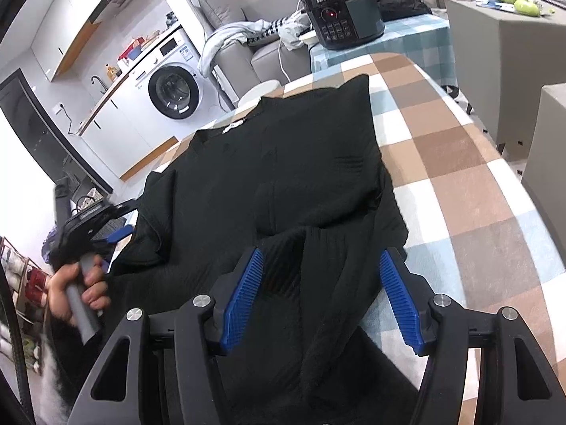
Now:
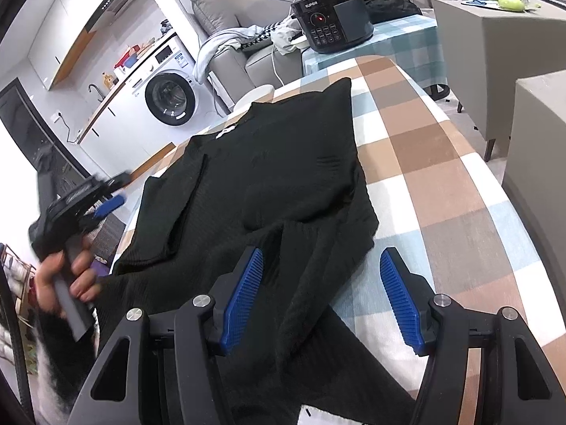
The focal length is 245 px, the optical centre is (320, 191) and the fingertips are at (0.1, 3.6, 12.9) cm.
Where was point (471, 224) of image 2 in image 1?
[500, 234]
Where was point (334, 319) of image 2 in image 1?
[362, 335]
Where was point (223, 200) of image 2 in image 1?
[232, 200]
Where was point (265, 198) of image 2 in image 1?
[279, 200]
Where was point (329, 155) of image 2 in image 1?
[348, 155]
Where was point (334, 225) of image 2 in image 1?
[363, 235]
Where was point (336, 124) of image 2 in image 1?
[354, 122]
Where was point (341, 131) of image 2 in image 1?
[361, 130]
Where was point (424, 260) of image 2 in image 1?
[454, 270]
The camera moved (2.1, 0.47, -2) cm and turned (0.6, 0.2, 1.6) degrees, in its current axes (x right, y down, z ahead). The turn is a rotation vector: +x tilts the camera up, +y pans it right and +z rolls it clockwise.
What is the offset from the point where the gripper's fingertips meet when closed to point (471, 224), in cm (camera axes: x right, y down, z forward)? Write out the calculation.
In image 1: (500, 234)
Lens distortion: too large to triangulate
Depth: about 18.7 cm
Right of the camera: about 13.4 cm
Down from the camera: about 2.9 cm
From the fingertips = (right, down, depth) - fingertips = (13.4, 2.9, 18.7) - (0.1, 3.6, 12.9) = (13.3, -0.7, 5.8) cm
If I closed now, would that point be between the fingertips? no
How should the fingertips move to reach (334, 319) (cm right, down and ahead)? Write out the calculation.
In image 1: (362, 335)
Lens distortion: too large to triangulate
Depth: about 17.6 cm
Right of the camera: about 1.1 cm
Down from the camera: about 10.1 cm
From the fingertips = (right, down, depth) - fingertips = (1.1, 10.1, 17.6) - (0.1, 3.6, 12.9) = (1.0, 6.5, 4.7) cm
If I closed now, would that point be between the fingertips? no
